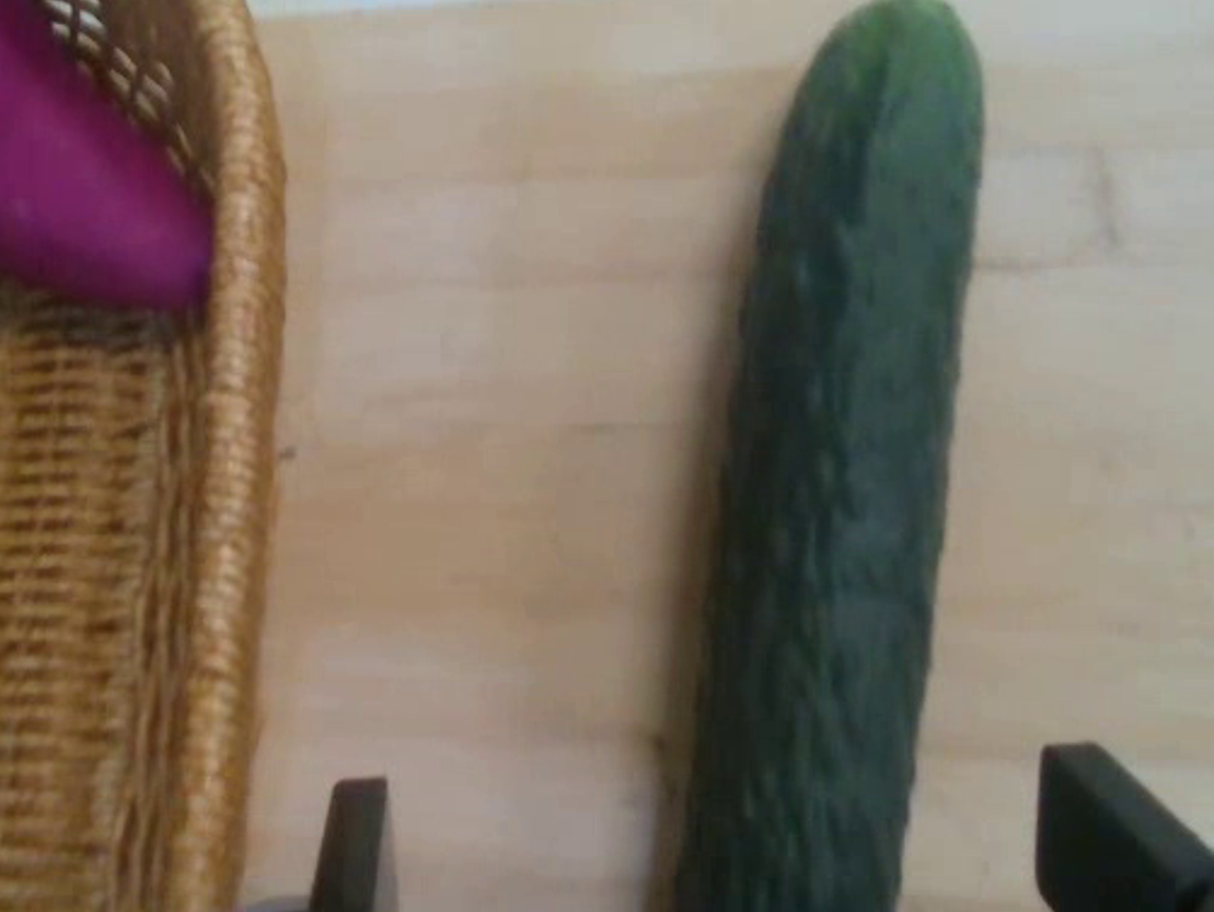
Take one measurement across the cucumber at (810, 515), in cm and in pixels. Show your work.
Real size ≈ 3.7 cm
Endpoints: (719, 505), (943, 530)
Apparent size = √((943 − 719)² + (530 − 505)²) = 225 px
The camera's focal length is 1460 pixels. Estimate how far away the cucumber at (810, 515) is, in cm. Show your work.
Depth = focal length × real size ÷ apparent size = 1460 × 3.7 ÷ 225 = 24.0 cm
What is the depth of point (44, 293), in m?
0.32
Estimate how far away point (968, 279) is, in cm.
26.1
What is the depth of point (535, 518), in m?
0.29
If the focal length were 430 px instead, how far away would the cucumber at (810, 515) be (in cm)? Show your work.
Depth = focal length × real size ÷ apparent size = 430 × 3.7 ÷ 225 = 7.1 cm
